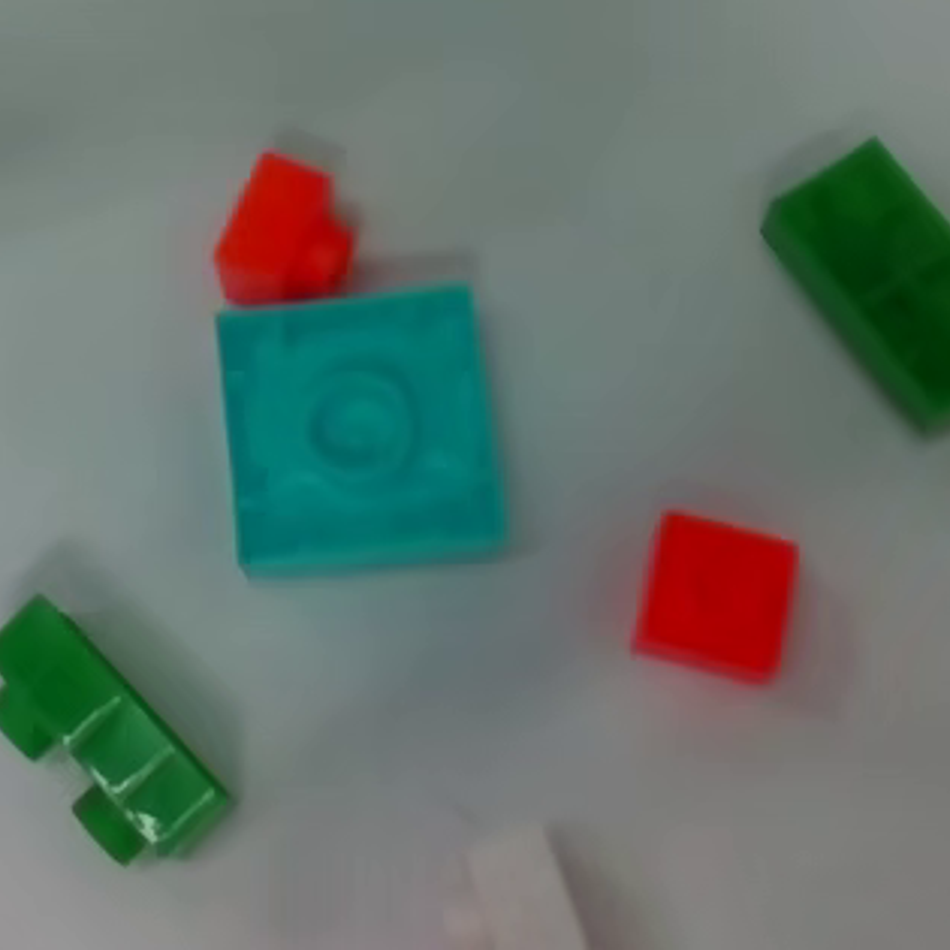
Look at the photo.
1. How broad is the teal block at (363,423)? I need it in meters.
0.032
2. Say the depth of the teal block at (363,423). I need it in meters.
0.218
